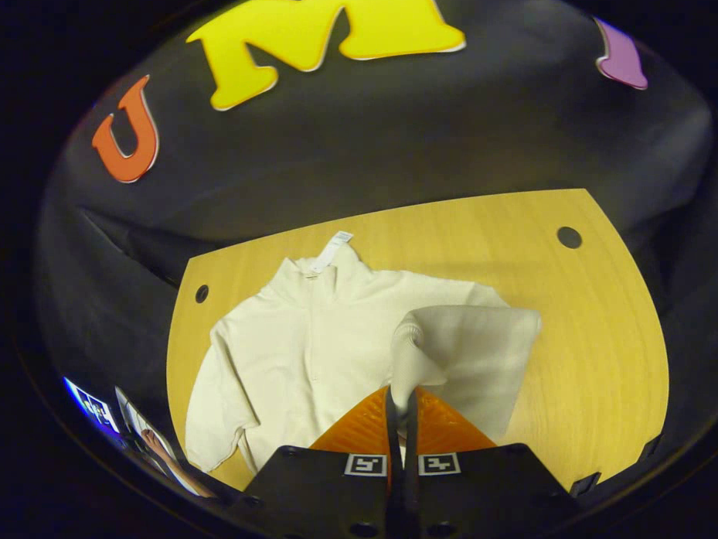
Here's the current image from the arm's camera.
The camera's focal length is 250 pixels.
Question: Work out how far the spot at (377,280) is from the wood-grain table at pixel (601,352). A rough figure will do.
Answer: 0.41 m

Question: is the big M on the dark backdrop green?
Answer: No, it's yellow.

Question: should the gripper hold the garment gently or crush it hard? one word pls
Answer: Gently

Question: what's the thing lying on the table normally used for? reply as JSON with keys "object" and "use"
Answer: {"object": "cream garment", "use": "worn on the upper body"}

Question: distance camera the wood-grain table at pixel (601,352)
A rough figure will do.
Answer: 0.22 m

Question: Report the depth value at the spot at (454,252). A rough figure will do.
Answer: 0.41 m

